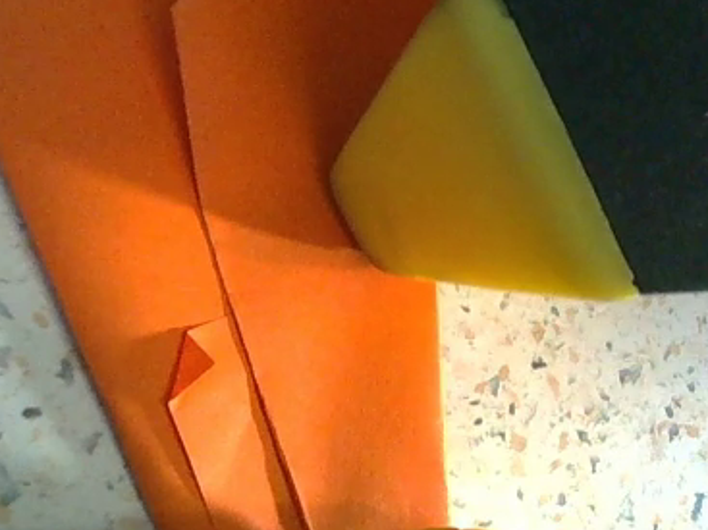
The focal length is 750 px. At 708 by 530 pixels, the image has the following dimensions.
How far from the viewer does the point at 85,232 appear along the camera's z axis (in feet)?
0.271

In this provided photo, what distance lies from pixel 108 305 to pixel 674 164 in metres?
0.058

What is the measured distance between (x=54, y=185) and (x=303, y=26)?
39 mm

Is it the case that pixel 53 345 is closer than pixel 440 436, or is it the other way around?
pixel 53 345

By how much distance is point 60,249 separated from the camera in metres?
0.081

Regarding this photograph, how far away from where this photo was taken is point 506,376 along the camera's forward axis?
0.110 m

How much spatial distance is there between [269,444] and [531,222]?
40mm

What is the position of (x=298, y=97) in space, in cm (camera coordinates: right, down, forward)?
(-0.7, -2.1, 9.9)

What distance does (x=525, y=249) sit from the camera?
75 millimetres

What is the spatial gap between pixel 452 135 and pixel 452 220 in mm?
10

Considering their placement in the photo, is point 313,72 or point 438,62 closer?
point 438,62

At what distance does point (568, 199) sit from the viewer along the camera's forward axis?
69 millimetres

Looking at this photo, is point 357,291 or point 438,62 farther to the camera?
point 357,291

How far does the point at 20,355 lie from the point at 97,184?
1.9cm

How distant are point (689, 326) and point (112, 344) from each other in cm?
10.3

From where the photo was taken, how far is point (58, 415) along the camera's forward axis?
79 mm

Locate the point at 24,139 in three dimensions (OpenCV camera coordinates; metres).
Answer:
(-0.033, -0.013, 0.082)

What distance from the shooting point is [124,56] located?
0.291 ft

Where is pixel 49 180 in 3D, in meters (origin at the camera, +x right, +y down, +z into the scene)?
(-0.031, -0.009, 0.082)

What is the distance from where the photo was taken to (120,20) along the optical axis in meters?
0.090

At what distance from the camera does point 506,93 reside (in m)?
0.068
